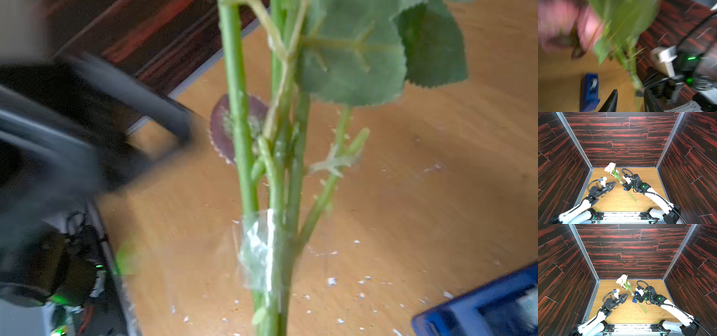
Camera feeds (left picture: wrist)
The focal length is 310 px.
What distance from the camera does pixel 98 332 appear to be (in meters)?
0.411

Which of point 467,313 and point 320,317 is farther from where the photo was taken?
point 320,317

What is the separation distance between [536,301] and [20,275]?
0.483 m

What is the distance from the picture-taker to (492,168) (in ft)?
1.166

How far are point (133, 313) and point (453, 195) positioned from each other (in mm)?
435

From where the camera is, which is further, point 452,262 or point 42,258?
point 42,258

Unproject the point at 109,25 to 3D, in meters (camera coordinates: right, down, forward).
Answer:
(-0.300, -0.247, 0.600)

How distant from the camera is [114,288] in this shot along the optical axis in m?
0.442

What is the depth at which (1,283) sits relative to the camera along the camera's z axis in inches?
12.66

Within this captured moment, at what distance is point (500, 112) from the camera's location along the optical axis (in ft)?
1.266

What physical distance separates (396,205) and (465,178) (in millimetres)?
81

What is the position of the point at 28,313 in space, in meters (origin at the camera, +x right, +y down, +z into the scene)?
(-0.382, 0.216, 0.474)

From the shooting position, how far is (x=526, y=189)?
33.3 cm

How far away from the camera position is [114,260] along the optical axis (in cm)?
47.7

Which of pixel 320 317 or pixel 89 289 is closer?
pixel 320 317

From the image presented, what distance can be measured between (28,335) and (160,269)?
0.759 ft

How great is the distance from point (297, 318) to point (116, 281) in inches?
11.06

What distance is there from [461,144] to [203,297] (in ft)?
1.207

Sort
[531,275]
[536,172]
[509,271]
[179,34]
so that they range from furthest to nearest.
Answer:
[179,34] → [536,172] → [509,271] → [531,275]

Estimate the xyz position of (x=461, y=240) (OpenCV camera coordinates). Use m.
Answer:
(0.203, 0.072, 0.329)

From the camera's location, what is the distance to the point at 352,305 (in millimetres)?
331

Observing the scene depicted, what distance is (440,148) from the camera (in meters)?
0.388

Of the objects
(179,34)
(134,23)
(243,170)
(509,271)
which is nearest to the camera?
(243,170)
